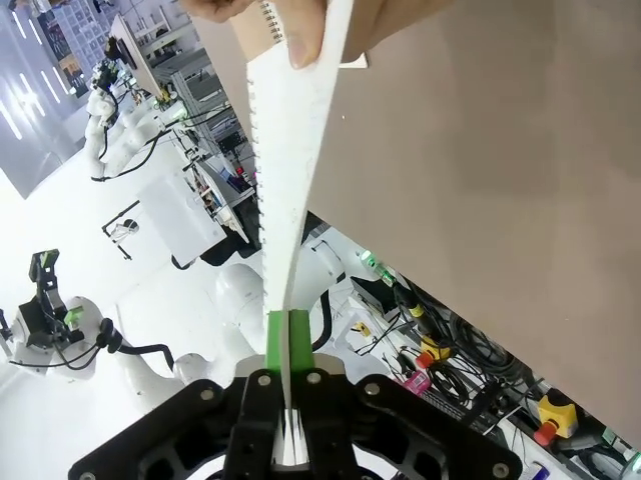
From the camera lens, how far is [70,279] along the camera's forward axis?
2.62 m

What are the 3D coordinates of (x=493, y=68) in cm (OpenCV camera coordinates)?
(11.0, -11.6, 19.6)

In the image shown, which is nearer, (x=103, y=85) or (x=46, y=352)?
(x=46, y=352)

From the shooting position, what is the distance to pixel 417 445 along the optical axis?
0.272ft

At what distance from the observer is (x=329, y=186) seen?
55.8cm

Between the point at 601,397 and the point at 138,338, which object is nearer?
the point at 601,397

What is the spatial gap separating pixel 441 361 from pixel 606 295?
28.67 inches

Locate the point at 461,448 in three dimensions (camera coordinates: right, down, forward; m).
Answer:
(0.034, 0.049, 0.076)

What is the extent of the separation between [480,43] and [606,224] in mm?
144

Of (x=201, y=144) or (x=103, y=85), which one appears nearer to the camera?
(x=103, y=85)

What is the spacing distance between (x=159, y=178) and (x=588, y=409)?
2.48m

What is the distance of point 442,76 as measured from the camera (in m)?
0.24

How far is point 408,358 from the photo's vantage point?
3.545 ft

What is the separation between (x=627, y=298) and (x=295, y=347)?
0.798 feet

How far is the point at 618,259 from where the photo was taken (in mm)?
189

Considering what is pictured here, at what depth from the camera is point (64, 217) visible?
8.192 feet

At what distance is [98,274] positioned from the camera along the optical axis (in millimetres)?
2680
